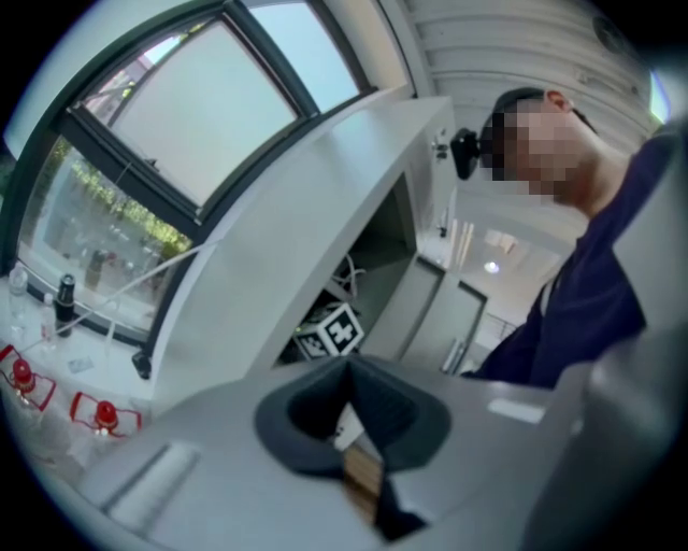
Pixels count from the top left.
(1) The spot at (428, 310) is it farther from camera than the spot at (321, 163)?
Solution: Yep.
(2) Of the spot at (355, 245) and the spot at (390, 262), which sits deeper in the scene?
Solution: spot at (355, 245)
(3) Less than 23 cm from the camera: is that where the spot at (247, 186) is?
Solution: Nope.
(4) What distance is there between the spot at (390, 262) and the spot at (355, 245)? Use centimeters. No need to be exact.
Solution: 14
